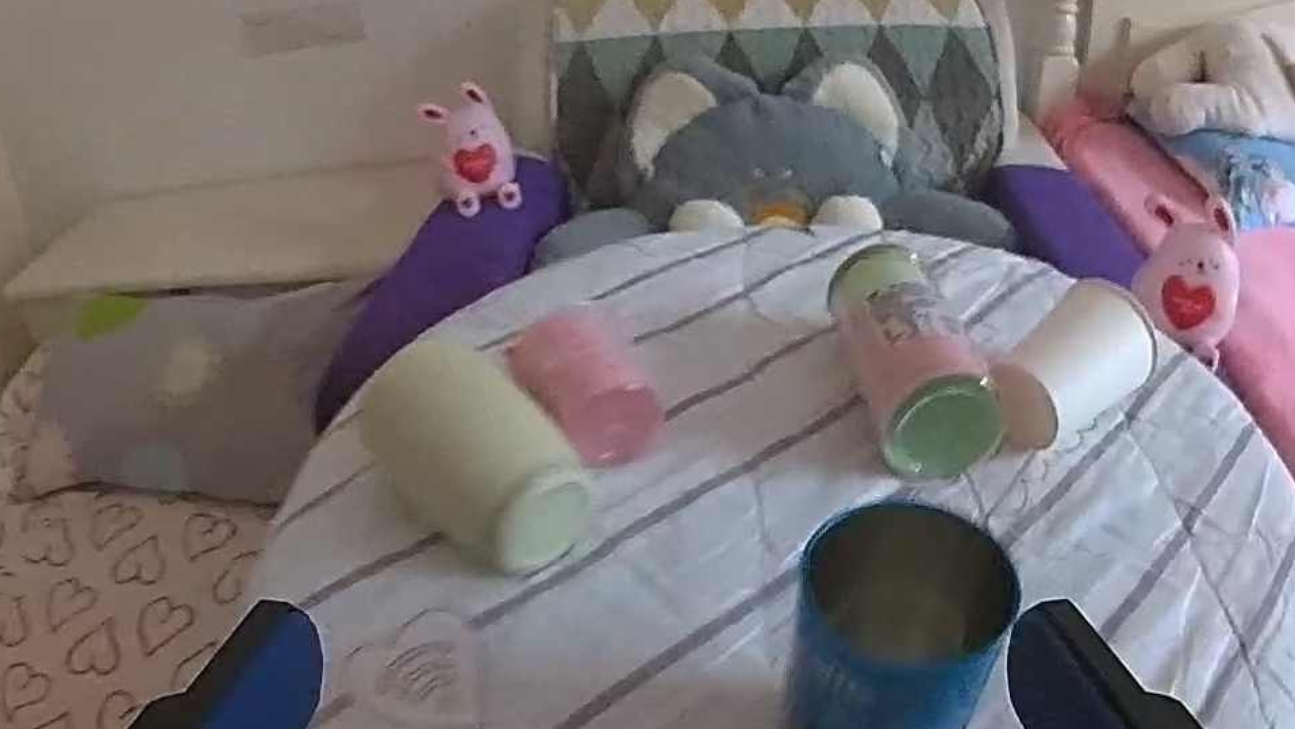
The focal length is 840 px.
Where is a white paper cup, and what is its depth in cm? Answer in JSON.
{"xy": [1094, 348], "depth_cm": 40.3}
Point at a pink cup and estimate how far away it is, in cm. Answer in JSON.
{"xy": [576, 360], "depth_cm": 42.1}
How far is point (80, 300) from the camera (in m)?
1.264
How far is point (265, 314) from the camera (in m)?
1.106
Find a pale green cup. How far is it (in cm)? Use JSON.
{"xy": [471, 451], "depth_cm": 35.8}
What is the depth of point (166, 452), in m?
1.029
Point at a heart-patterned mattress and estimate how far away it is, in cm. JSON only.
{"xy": [19, 635], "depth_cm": 82.9}
